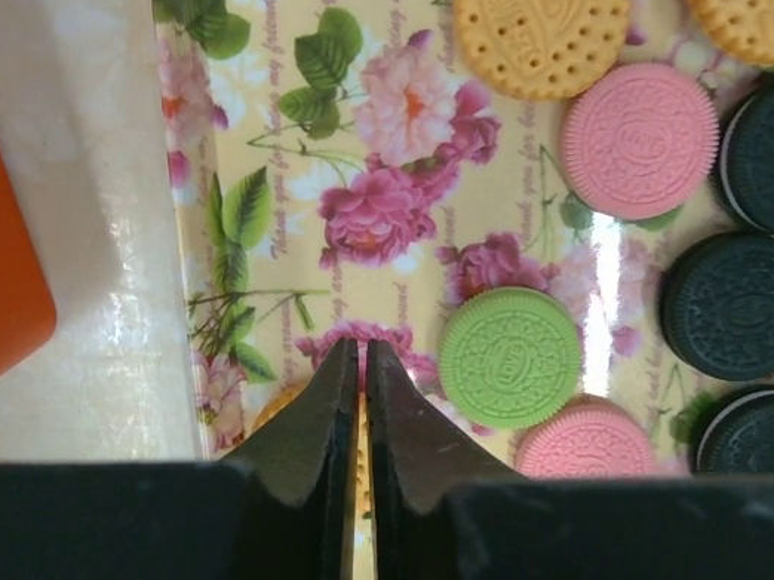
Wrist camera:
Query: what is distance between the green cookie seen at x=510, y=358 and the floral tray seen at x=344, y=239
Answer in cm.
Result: 6.3 cm.
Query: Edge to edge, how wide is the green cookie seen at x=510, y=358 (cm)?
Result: 4.4 cm.
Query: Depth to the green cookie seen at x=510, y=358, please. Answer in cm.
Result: 19.7 cm.
